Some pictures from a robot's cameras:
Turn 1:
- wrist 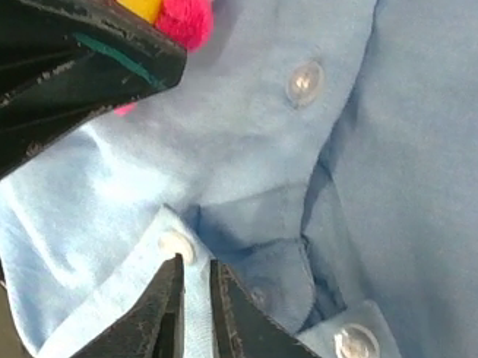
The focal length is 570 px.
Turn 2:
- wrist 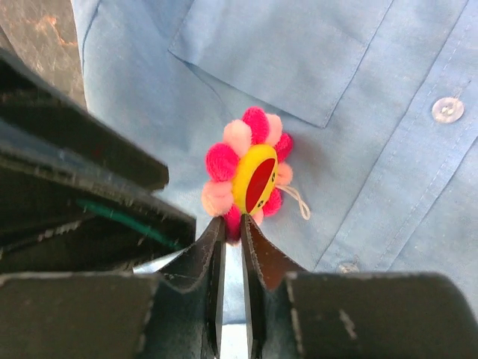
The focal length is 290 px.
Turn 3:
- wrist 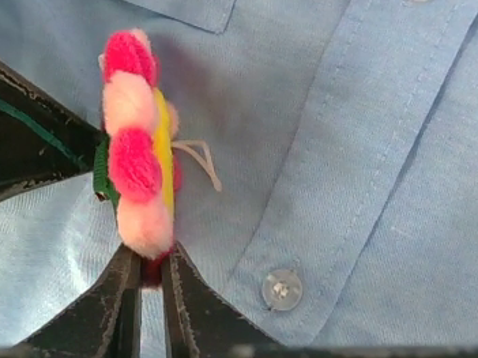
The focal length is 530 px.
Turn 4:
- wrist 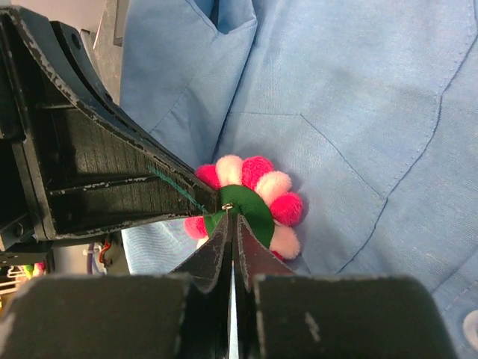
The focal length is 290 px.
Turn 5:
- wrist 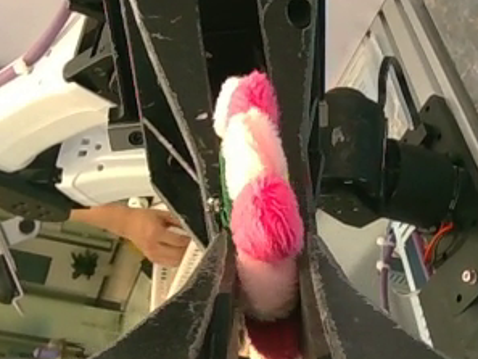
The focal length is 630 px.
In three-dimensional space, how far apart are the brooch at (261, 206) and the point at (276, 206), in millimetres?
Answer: 3
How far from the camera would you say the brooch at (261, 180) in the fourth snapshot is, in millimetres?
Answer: 145
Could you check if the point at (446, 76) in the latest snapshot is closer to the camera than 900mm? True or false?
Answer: true
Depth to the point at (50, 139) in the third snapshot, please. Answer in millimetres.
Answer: 139
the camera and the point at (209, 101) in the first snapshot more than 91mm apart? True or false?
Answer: true
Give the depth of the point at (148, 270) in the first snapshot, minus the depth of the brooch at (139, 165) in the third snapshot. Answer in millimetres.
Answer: 47
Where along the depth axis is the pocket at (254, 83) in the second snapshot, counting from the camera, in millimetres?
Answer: 175
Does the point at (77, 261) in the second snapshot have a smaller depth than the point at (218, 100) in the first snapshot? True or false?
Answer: true
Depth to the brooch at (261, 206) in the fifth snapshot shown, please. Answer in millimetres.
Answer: 118
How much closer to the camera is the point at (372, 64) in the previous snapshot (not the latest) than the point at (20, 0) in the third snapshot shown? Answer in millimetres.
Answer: 66
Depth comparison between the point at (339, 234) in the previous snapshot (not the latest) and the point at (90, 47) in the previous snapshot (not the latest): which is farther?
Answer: point at (90, 47) in the previous snapshot (not the latest)
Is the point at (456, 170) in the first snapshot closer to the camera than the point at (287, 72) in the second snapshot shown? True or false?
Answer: true
